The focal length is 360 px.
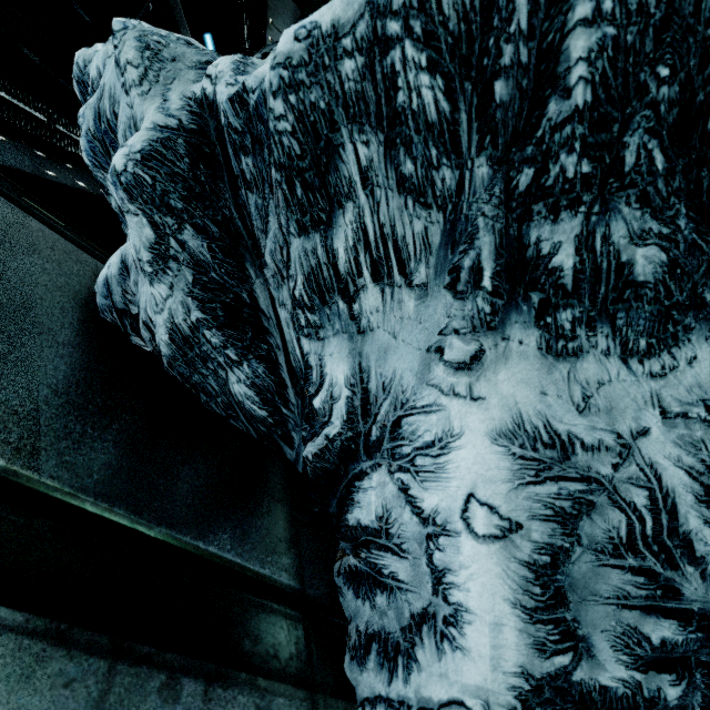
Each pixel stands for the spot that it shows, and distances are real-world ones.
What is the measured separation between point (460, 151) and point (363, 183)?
23 cm

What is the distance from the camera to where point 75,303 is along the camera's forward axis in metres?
1.38

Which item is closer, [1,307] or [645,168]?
[645,168]

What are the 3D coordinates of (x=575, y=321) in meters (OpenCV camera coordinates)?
(0.45, -0.07, 0.72)

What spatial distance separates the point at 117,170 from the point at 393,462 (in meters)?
1.14

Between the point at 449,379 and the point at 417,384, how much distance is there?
100mm

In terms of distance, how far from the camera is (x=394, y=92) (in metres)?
0.67

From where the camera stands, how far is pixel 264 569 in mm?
895

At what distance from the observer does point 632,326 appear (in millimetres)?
695

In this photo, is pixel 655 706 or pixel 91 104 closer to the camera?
pixel 655 706

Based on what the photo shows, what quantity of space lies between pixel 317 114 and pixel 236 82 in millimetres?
316

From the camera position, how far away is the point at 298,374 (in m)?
1.25

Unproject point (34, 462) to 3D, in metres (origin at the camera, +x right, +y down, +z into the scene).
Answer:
(-0.65, 0.22, 0.72)

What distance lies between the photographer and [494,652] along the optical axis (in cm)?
70

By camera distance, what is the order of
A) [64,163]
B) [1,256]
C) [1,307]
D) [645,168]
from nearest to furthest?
1. [645,168]
2. [1,307]
3. [1,256]
4. [64,163]

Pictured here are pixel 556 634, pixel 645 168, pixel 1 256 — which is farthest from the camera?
pixel 1 256

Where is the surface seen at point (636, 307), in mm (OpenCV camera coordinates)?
(530, -89, 669)

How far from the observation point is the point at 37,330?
1.08m

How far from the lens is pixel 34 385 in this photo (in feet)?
2.91

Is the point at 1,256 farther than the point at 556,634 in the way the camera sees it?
Yes

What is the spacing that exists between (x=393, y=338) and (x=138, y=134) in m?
0.97

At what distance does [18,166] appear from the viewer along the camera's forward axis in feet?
7.93

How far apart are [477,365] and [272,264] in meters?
0.66
